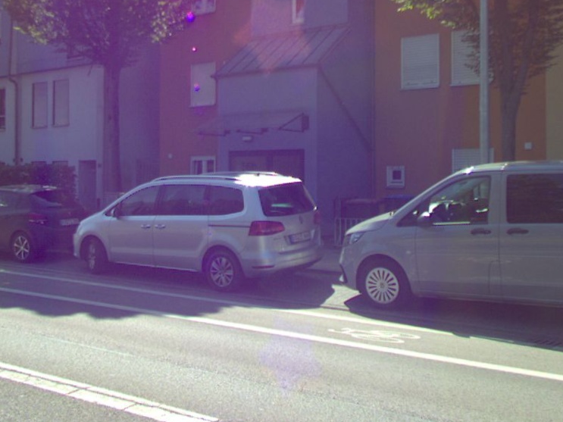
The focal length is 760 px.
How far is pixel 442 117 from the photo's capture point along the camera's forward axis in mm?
18191

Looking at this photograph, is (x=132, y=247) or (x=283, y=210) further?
(x=132, y=247)

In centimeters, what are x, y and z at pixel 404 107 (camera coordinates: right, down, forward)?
(294, -245, 1870)

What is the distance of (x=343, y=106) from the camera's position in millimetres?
17765

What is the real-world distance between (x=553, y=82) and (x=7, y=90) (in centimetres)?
1822

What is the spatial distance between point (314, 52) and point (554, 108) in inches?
209

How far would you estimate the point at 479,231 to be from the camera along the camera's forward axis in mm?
9441

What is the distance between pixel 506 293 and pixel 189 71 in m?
14.9

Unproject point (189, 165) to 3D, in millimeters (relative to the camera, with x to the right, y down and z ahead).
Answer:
(-2783, -1321, 22461)

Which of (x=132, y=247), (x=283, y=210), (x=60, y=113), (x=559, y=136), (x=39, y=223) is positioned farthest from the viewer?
(x=60, y=113)

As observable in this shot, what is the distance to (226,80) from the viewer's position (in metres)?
18.5

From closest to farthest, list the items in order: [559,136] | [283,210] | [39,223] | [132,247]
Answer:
1. [283,210]
2. [132,247]
3. [39,223]
4. [559,136]

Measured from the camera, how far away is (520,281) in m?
9.24

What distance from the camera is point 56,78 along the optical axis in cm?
2466

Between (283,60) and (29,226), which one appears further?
(283,60)

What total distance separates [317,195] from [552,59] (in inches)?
211

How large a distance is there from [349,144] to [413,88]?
2136mm

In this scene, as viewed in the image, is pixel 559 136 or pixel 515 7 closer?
pixel 515 7

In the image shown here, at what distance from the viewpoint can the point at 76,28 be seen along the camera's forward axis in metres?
18.3

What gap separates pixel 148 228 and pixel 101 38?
874cm

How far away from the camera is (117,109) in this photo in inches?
781

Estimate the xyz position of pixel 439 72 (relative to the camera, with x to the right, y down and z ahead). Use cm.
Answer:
(368, -320, 1825)

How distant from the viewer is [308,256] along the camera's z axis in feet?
37.4
